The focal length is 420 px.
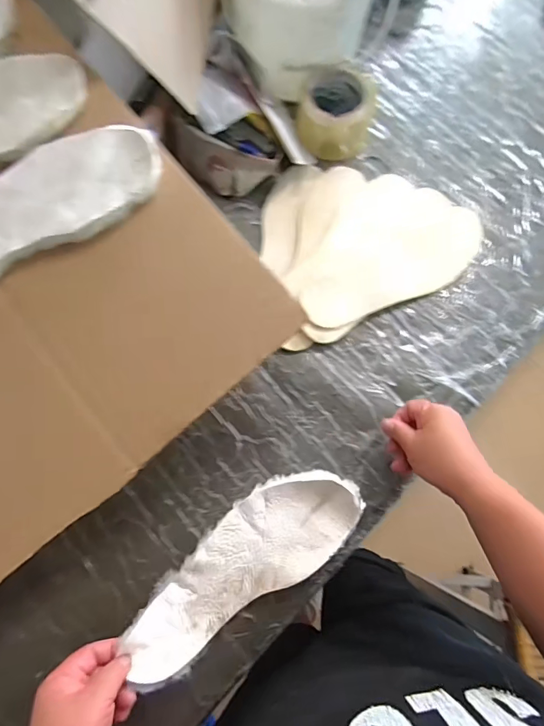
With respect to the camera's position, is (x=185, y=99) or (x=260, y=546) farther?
(x=185, y=99)

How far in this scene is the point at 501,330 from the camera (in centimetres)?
54.0

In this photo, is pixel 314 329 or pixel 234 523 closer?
pixel 234 523

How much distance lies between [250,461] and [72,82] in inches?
17.20

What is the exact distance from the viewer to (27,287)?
41.6 centimetres

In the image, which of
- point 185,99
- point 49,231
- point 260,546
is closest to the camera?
point 49,231

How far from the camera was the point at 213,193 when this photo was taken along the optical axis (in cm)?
58.9

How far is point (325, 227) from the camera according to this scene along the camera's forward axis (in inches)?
22.01

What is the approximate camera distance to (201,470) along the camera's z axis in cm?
48.5

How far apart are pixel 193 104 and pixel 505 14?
1.898ft

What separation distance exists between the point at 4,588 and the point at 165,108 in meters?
0.587

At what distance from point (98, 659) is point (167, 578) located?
0.087 metres

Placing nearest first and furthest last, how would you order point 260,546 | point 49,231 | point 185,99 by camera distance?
point 49,231
point 260,546
point 185,99

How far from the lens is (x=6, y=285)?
1.372 feet

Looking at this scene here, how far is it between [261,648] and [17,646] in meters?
0.253

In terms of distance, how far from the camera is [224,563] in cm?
43.8

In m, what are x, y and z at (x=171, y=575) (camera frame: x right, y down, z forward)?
(-0.104, 0.222, 0.437)

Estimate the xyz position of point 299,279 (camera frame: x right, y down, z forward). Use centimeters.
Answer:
(3.5, -10.5, 53.0)

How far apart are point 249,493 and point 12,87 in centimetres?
48.8

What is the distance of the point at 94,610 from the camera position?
0.444 meters

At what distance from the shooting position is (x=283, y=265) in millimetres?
541

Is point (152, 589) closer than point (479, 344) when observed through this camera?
Yes

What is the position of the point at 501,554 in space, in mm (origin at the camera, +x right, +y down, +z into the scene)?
(199, 167, 366)
